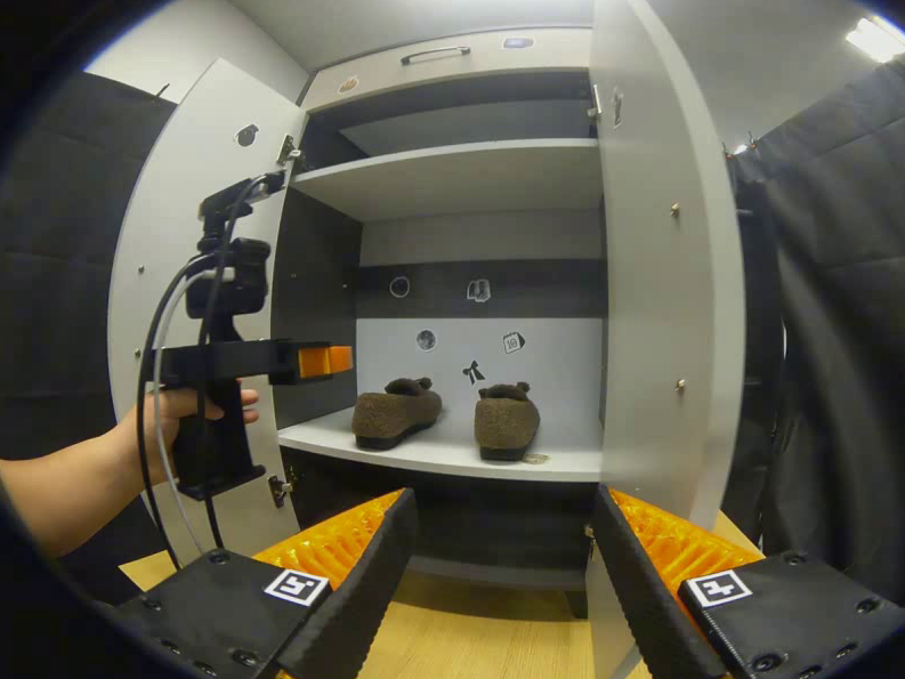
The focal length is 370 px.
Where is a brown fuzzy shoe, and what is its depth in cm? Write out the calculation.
Pixel: (509, 419)
Opposite edges: (475, 421), (539, 421)
Apparent span = 539 - 475 = 64 px
Real span: about 7.9 cm
Depth = focal length * real span / apparent span = 370 * 7.9 / 64 = 45.7 cm
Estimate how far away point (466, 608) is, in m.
0.423
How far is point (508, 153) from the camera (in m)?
0.425
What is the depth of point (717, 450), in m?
0.126
